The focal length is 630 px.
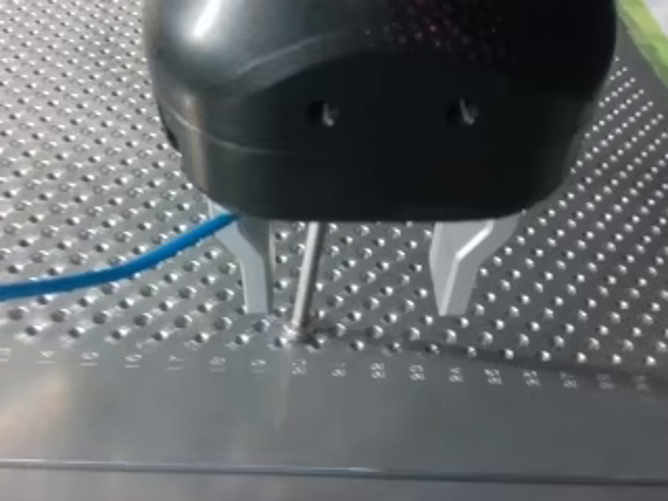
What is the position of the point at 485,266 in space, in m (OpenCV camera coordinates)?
(0.091, 0.010, 0.385)

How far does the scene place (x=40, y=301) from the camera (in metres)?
0.317

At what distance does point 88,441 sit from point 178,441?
0.124 ft

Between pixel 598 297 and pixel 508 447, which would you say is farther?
pixel 598 297

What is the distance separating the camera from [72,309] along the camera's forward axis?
315mm

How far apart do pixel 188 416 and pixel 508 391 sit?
15.7 centimetres

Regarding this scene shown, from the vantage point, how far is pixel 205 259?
0.354 meters

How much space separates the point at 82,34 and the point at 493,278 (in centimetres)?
38.2

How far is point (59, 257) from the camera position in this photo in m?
0.339

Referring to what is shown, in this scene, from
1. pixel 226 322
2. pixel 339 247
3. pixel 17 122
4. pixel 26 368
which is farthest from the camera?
pixel 17 122

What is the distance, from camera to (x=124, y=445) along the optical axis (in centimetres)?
26.7

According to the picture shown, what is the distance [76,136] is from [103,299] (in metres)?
0.149

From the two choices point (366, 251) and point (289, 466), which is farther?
point (366, 251)

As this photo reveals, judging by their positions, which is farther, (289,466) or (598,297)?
(598,297)

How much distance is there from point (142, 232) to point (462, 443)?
0.208m

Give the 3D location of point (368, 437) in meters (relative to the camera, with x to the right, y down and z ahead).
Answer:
(0.016, 0.085, 0.288)

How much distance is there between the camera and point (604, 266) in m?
0.401

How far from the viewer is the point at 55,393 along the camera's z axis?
280 millimetres

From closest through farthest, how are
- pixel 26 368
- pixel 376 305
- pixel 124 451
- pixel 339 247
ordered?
pixel 124 451
pixel 26 368
pixel 376 305
pixel 339 247

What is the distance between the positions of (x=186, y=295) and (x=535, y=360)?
0.617ft

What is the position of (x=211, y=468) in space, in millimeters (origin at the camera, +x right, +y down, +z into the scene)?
(-52, 93, 266)

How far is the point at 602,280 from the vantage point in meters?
0.391

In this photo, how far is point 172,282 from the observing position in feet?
1.111
